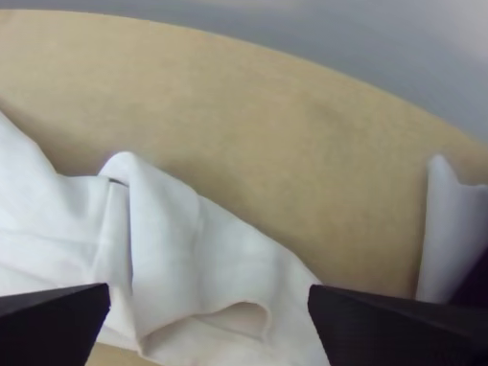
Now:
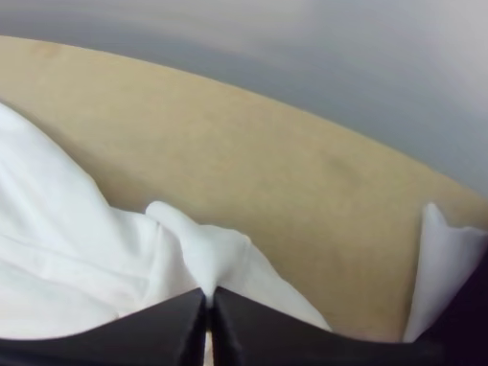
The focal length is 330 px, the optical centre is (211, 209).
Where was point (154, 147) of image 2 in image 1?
[105, 103]
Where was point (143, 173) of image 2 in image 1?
[91, 134]
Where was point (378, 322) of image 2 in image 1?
hidden
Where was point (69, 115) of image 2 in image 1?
[17, 80]
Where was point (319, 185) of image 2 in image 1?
[301, 135]
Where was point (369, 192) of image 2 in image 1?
[362, 142]
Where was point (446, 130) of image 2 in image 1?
[448, 79]
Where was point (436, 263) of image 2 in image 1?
[447, 228]
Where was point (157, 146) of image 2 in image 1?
[108, 101]
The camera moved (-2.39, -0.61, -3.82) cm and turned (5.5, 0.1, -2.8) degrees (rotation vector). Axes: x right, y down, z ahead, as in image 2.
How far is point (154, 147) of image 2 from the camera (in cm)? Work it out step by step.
In image 1: (105, 103)
Lens distortion: too large to triangulate
Depth ≈ 24.3 cm
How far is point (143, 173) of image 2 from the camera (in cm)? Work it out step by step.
In image 1: (91, 134)
Lens distortion: too large to triangulate
Depth ≈ 23.5 cm
